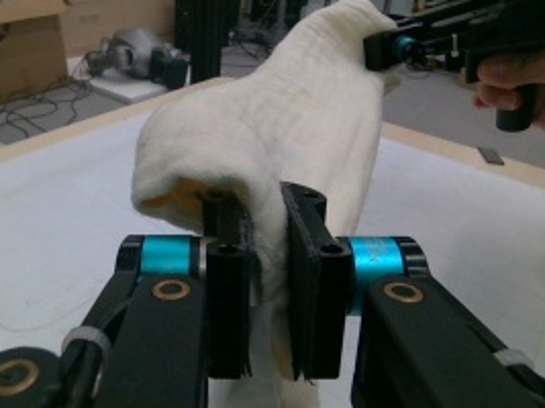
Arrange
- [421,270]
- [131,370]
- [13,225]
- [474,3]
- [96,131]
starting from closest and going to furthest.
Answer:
[131,370], [421,270], [474,3], [13,225], [96,131]

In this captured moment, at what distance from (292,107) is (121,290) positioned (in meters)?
0.15

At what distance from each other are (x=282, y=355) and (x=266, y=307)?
13mm

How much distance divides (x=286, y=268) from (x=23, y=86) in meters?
2.50

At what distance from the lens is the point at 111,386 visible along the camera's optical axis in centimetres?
5.2

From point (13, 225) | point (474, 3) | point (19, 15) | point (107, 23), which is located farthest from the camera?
point (107, 23)

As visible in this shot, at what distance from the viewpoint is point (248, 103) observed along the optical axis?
19.5 cm

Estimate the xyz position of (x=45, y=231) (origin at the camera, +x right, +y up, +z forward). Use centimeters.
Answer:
(-18.8, -2.3, 34.6)

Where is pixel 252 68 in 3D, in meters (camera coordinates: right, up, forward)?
(-0.150, 0.956, 3.106)

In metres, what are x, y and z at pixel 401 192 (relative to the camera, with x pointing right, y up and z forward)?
(0.127, 0.011, 0.466)

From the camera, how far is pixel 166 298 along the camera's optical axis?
2.67 inches

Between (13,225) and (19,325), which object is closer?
(19,325)

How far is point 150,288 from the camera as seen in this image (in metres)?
0.07

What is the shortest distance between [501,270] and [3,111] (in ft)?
7.55

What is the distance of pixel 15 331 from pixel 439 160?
471mm

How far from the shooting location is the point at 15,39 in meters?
2.01

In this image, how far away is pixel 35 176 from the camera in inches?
16.25

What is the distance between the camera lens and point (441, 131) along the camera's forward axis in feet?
7.76

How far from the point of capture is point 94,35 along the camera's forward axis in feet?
8.96

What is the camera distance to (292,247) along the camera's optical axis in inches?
3.87

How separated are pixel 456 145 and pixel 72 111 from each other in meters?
1.97

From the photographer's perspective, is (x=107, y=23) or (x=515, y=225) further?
(x=107, y=23)

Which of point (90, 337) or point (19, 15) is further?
point (19, 15)
